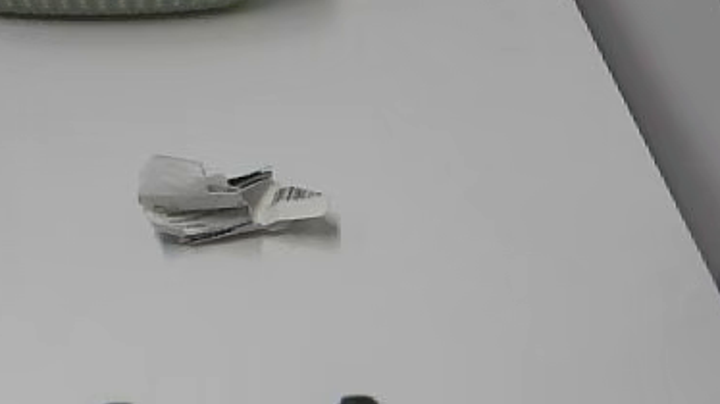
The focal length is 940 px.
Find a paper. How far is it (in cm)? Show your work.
Pixel: (195, 204)
Edge pixels: (140, 195), (315, 219)
Size in the image = √((315 − 140)² + (219 − 195)²) = 177 px
Real size ≈ 7.9 cm
Distance = focal length × real size / size in the image = 940 × 7.9 / 177 = 42.0 cm
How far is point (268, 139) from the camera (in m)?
0.46
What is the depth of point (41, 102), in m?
0.47
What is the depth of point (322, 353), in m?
0.39
